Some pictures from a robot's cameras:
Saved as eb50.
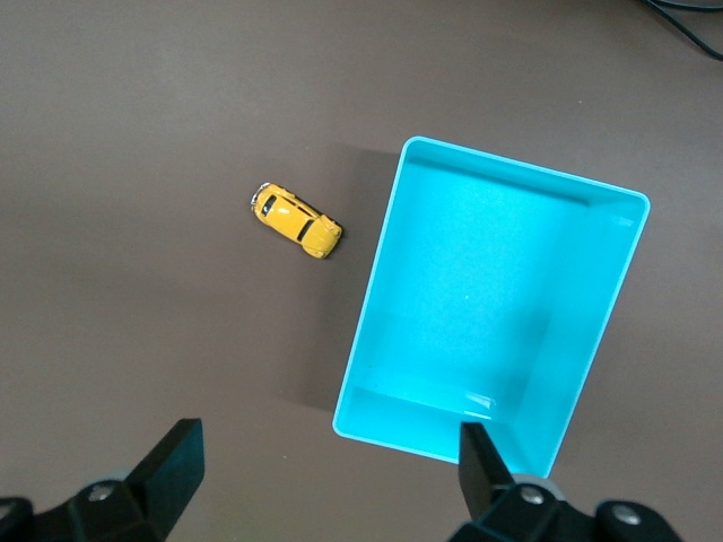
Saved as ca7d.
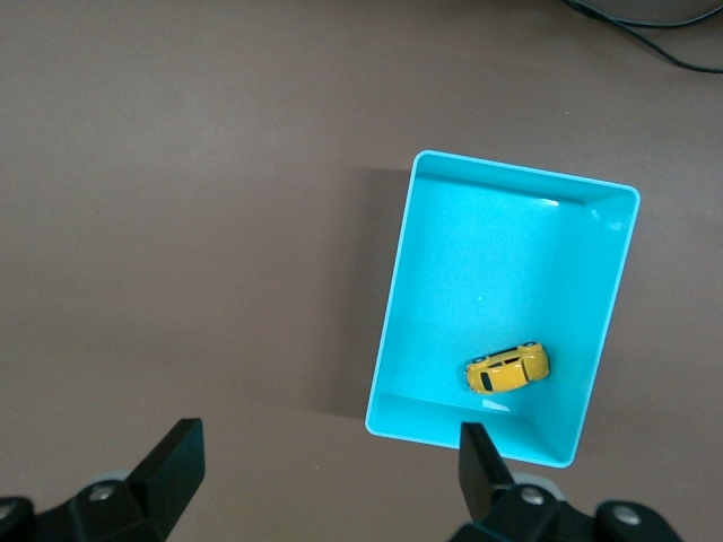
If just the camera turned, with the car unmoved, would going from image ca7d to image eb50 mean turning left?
no

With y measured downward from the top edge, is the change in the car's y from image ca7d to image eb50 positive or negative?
negative

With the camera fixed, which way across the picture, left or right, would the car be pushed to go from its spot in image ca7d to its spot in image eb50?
left

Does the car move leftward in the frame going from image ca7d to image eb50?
yes

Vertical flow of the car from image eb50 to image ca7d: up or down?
down

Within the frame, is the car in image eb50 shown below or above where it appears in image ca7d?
above

